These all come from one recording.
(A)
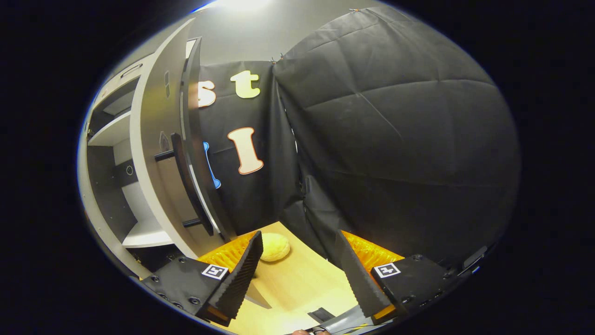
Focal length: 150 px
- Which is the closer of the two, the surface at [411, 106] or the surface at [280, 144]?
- The surface at [411, 106] is in front.
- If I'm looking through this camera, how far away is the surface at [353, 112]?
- Depth: 512 millimetres.
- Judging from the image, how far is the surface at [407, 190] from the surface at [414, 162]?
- Close to 124 millimetres.
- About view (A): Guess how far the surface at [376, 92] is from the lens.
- Maybe 401 millimetres.
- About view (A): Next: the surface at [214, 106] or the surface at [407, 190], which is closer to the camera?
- Should be the surface at [407, 190].
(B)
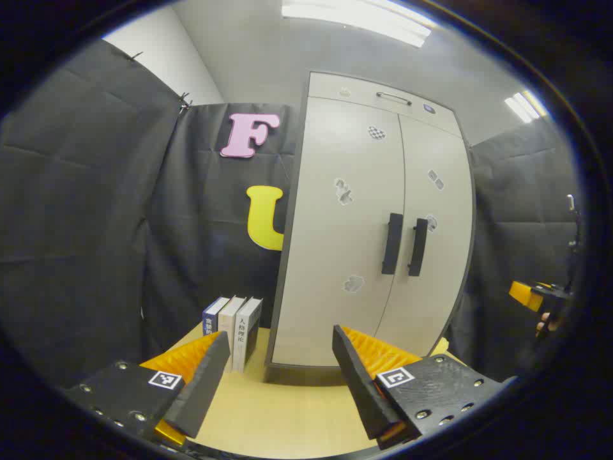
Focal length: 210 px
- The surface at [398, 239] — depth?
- About 424 millimetres.
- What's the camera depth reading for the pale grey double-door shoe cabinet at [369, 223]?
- It's roughly 459 millimetres from the lens.
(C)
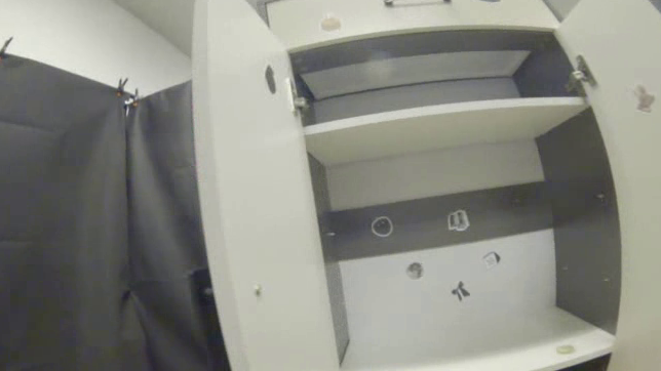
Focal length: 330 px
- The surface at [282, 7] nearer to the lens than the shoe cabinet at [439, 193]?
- Yes.
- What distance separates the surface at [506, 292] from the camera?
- Looks like 532 millimetres.
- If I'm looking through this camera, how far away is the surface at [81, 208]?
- It's about 819 millimetres away.
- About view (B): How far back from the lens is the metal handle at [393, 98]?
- Depth: 464 millimetres.
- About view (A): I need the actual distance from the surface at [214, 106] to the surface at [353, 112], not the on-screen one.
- They're about 755 millimetres apart.
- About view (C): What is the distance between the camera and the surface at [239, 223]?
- It's about 189 millimetres away.
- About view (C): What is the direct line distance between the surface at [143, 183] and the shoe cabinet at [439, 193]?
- ~945 millimetres
